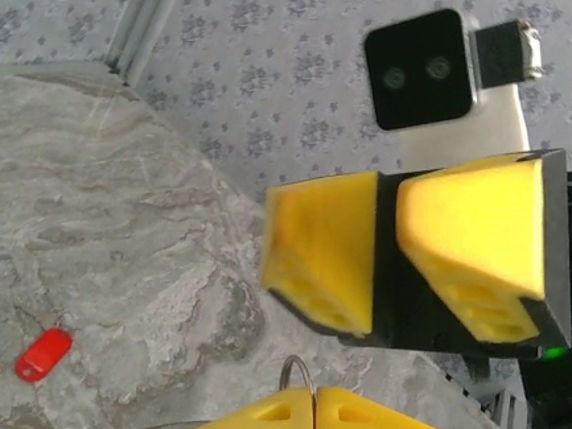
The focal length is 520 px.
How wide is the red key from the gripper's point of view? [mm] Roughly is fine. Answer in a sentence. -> I'd put it at 24mm.
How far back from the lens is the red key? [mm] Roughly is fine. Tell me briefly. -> Roughly 371mm.
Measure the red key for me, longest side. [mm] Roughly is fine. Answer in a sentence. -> My estimate is 45mm.
